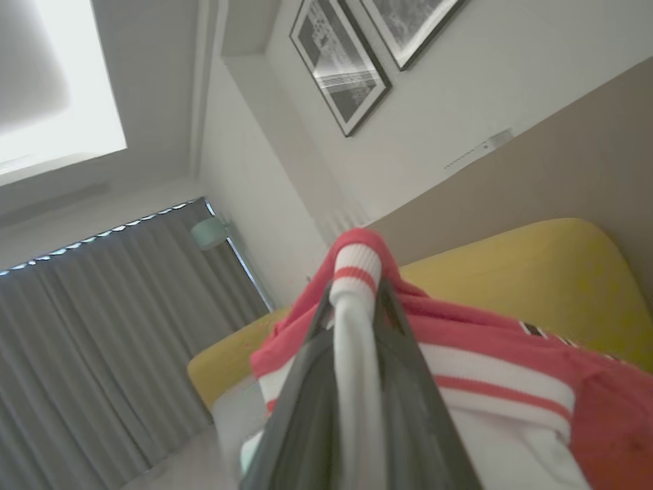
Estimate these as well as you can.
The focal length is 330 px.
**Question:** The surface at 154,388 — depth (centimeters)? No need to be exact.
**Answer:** 315 centimeters

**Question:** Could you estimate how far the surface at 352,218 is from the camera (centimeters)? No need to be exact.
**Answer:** 203 centimeters

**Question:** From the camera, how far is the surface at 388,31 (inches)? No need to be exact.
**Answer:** 52 inches

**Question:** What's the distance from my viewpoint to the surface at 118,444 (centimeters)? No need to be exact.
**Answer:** 292 centimeters

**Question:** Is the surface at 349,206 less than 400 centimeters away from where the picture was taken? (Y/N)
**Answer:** Y

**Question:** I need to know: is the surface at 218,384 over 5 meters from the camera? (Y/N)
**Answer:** N

